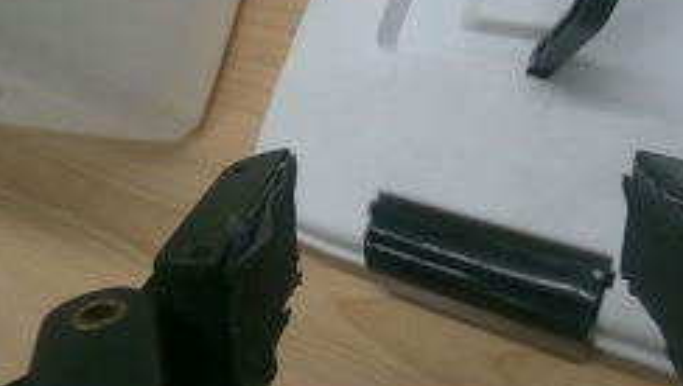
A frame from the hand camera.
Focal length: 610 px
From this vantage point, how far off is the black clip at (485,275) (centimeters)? 16.3
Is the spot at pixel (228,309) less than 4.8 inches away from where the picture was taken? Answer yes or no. Yes.
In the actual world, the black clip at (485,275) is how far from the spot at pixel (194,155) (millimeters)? 144
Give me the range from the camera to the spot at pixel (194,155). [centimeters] 26.0
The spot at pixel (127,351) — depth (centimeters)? 6.5
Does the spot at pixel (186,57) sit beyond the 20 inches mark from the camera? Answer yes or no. No.
